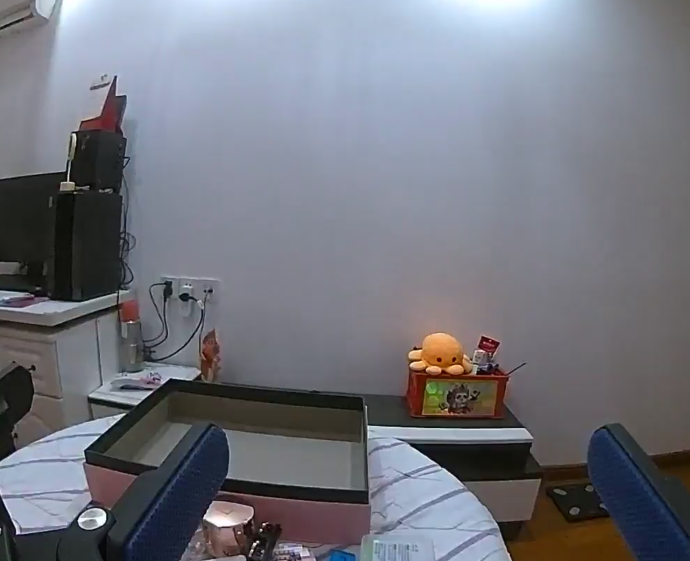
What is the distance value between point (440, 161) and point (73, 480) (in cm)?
148.2

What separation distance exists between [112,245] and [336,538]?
1.47m

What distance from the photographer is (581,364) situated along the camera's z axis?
5.193ft

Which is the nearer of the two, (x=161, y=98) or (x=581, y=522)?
(x=581, y=522)

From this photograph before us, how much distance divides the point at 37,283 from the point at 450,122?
1.73 meters

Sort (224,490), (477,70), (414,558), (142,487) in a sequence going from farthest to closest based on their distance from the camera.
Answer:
(477,70) → (224,490) → (414,558) → (142,487)

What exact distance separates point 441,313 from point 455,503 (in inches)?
47.69

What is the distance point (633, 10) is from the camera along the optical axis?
1.43m

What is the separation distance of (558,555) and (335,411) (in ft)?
3.81

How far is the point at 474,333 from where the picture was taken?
1.58 meters

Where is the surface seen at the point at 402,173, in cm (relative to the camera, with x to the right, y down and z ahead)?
(20.3, -39.4, 153.7)

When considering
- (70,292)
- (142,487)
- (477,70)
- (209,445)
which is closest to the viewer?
(142,487)

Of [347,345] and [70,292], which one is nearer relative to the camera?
[70,292]

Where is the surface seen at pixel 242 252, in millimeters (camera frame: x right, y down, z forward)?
(-381, -106, 1574)

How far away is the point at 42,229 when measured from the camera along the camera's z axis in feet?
4.63

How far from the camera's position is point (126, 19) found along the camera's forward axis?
59.05 inches

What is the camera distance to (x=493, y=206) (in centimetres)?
153.9

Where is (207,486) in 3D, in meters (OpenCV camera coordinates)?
(-0.036, 0.051, 0.096)

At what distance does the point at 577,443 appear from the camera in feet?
5.28

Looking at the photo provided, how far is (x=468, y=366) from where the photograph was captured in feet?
4.66

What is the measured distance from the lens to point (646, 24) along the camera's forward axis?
56.36 inches

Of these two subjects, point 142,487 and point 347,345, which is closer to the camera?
point 142,487

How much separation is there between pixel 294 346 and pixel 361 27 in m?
1.26
